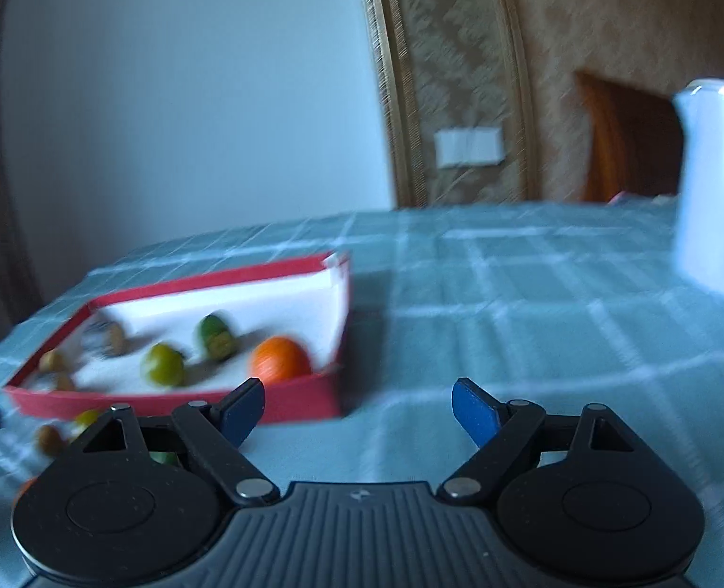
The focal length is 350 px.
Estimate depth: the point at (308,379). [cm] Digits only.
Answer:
18
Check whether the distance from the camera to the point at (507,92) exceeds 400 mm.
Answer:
yep
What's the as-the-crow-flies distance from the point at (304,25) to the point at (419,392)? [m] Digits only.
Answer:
0.89
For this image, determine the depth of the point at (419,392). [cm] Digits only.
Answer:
20
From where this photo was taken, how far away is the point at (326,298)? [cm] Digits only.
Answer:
33
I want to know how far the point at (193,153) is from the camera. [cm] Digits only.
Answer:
78
